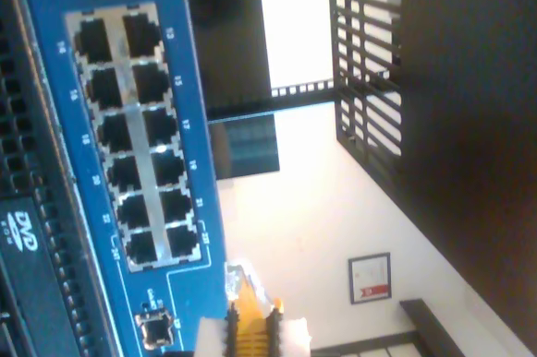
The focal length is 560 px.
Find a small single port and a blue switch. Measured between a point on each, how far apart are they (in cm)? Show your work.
Small single port: pixel (154, 329), depth: about 21.0 cm
Blue switch: pixel (186, 267), depth: about 20.2 cm
Gap across the image: about 2.7 cm
Depth gap = 21.0 - 20.2 = 0.8 cm
Distance = sqrt(gap across the image^2 + depth gap^2) = sqrt(2.7^2 + 0.8^2) = 2.8 cm
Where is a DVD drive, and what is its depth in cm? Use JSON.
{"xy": [25, 230], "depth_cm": 17.4}
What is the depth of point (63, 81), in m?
0.17
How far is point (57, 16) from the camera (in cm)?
16.0
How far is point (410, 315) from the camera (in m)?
4.11
